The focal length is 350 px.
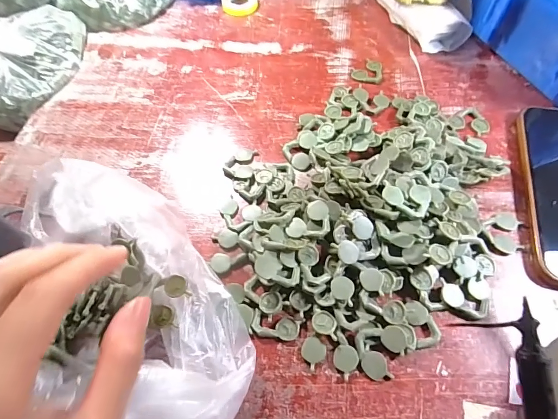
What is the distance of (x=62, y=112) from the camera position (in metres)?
0.343

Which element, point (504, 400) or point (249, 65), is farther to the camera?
point (249, 65)

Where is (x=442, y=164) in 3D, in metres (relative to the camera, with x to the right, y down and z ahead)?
(0.126, -0.035, 0.276)

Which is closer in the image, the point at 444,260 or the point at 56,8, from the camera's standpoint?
the point at 444,260

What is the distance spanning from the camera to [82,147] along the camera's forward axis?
318mm

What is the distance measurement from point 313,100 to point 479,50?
18.6 centimetres

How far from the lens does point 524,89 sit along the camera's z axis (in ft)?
1.120

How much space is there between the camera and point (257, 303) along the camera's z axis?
0.238 m

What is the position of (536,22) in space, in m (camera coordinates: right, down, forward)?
(0.227, -0.166, 0.319)

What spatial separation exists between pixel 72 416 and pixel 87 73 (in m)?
0.355

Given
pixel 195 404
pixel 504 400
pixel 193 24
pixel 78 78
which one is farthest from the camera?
pixel 193 24

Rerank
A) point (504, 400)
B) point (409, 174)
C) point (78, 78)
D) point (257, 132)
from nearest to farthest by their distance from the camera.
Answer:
point (504, 400)
point (409, 174)
point (257, 132)
point (78, 78)

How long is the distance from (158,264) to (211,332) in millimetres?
74

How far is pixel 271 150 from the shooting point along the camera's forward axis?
0.312 m

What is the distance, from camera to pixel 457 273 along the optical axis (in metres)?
0.244

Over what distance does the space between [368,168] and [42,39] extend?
0.350 meters

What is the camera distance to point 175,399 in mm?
175

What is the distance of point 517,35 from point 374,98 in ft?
0.480

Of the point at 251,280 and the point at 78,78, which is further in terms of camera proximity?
the point at 78,78

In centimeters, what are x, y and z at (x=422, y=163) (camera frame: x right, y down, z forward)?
(10.7, -3.4, 26.7)

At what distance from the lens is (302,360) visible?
22.5 cm

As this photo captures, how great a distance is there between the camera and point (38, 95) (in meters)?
0.343

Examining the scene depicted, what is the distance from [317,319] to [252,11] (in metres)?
0.367
